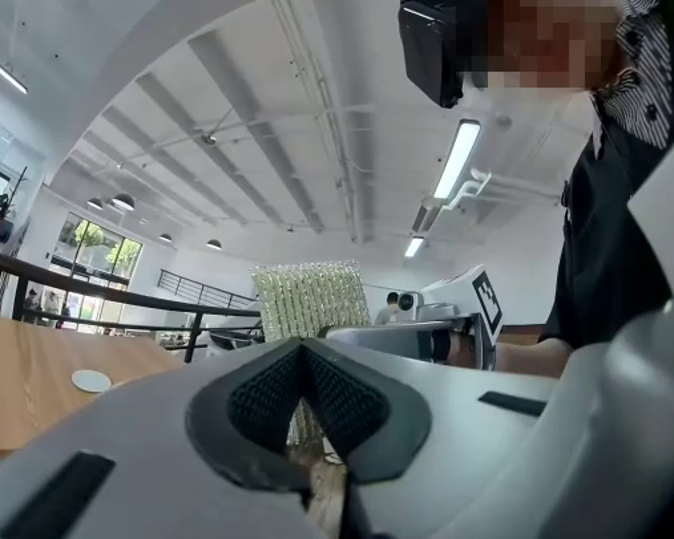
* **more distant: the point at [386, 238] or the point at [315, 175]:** the point at [386, 238]
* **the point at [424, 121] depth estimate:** 187cm
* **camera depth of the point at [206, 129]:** 245cm
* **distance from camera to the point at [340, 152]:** 241cm
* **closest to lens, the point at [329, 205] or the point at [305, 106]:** the point at [305, 106]
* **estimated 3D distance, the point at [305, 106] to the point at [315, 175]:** 151cm
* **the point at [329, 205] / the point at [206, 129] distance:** 302cm
